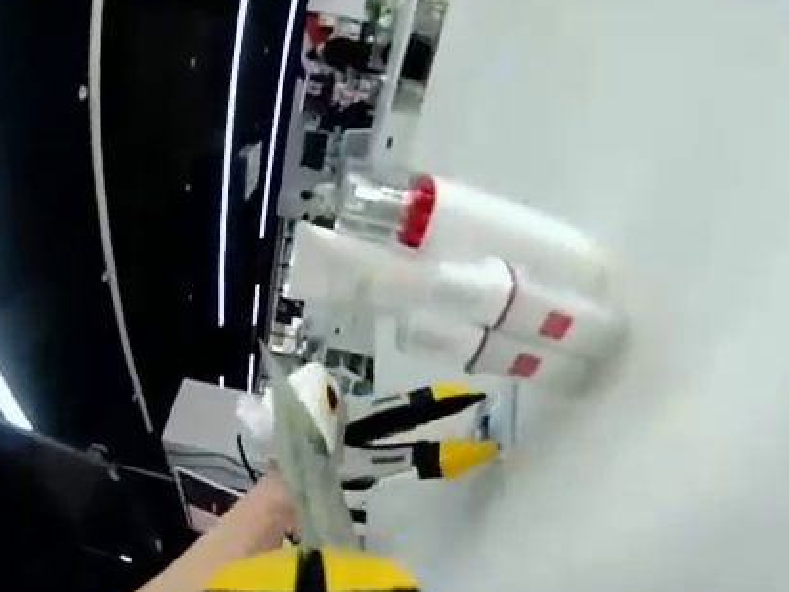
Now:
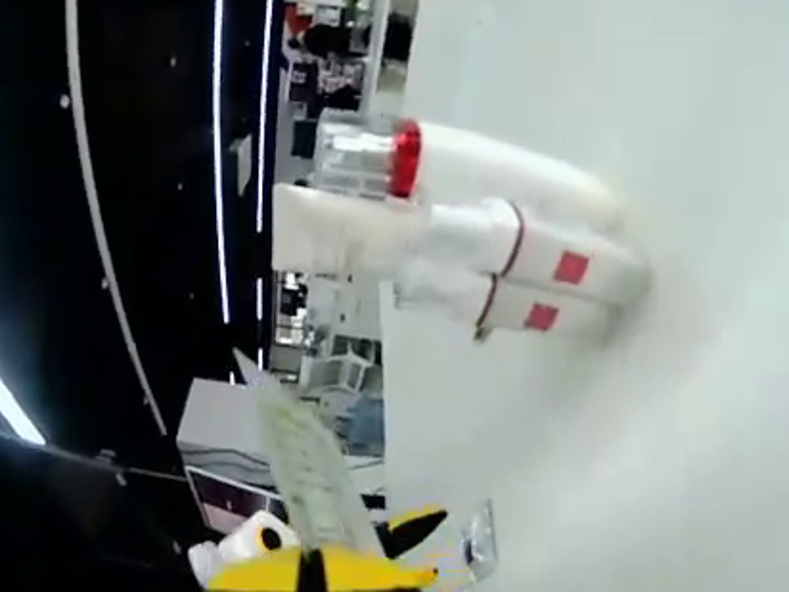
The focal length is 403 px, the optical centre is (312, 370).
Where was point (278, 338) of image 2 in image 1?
[271, 345]
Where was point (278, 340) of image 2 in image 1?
[270, 347]
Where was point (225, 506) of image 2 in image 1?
[209, 508]
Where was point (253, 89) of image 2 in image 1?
[268, 96]
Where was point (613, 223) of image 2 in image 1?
[597, 283]
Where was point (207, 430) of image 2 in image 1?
[196, 431]
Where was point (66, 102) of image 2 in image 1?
[83, 93]
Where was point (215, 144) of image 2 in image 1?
[226, 148]
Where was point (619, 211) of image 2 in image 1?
[604, 269]
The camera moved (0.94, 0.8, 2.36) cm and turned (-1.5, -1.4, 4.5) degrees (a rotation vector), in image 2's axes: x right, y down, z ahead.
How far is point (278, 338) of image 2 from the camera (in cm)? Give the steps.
In image 1: (271, 345)
Lens distortion: small
Without the rotation = (271, 345) rotated by (1.5, 1.4, -4.5) degrees = (279, 337)
Parallax in x = 279 - 278 = 1 px, too small to triangulate
Depth by eye ≈ 586.8 cm
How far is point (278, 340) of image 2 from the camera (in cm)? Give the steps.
In image 1: (270, 347)
Lens distortion: small
Without the rotation = (270, 347) rotated by (1.5, 1.4, -4.5) degrees = (278, 339)
Parallax in y = 339 - 340 = -1 px, too small to triangulate
Depth by eye ≈ 587.3 cm
